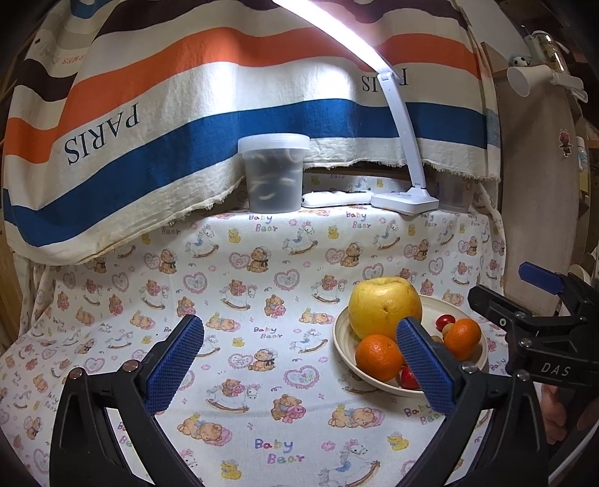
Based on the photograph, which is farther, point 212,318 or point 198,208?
point 212,318

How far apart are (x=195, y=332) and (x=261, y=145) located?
0.24 meters

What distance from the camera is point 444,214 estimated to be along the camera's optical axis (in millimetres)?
344

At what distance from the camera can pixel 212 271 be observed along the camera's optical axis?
303 millimetres

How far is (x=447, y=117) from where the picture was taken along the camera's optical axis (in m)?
0.27

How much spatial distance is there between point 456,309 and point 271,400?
272 mm

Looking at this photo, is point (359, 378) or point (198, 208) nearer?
point (359, 378)

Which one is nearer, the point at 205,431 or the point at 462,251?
the point at 205,431

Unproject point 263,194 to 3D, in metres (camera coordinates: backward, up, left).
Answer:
(-0.305, 0.075, 0.047)

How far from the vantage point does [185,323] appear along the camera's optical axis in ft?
0.31

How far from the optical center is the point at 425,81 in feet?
0.85

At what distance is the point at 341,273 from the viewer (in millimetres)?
336

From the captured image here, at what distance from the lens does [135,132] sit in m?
0.21

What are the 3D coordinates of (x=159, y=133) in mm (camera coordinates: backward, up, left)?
(-218, 142, 170)

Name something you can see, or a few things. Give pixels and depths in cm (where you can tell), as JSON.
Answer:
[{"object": "wooden panel", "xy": [535, 225]}, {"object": "plate", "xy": [343, 337]}, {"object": "lidded translucent tub", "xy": [275, 172], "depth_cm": 29.2}, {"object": "lit white desk lamp", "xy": [406, 197], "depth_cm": 33.9}]

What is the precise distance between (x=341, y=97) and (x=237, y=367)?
0.39m

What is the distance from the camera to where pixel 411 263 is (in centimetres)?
35.1

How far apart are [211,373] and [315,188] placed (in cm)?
34.4
